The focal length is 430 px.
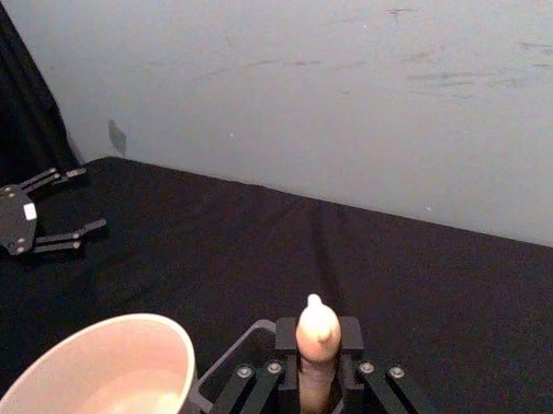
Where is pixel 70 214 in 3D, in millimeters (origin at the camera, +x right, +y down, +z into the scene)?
(-328, 11, 705)

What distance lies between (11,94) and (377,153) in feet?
2.572

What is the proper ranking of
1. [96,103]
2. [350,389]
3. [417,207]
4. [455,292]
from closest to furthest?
[350,389], [455,292], [417,207], [96,103]

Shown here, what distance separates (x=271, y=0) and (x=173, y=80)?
0.236 m

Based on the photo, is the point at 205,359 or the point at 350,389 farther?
the point at 205,359

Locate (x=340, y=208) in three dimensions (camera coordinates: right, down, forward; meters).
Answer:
(0.078, 0.002, 0.519)

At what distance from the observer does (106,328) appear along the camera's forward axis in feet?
1.082

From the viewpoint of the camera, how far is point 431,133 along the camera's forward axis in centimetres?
41.0

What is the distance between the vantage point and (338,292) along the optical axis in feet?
1.326

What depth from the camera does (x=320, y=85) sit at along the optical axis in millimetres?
466

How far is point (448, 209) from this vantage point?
1.458ft

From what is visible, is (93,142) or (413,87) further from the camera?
(93,142)

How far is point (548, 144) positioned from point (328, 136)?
0.743 ft

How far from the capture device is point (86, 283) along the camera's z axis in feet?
1.707

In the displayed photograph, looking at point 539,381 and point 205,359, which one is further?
point 205,359

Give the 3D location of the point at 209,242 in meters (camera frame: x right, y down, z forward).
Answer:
(-0.081, 0.043, 0.528)

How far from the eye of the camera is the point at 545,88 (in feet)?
1.066

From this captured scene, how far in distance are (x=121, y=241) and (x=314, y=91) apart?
12.71 inches

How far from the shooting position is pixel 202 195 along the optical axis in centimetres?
64.2

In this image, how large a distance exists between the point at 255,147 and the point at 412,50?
0.268 metres

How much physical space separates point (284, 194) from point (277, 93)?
137 mm

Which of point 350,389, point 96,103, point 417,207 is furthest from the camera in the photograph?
point 96,103

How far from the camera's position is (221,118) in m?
0.607
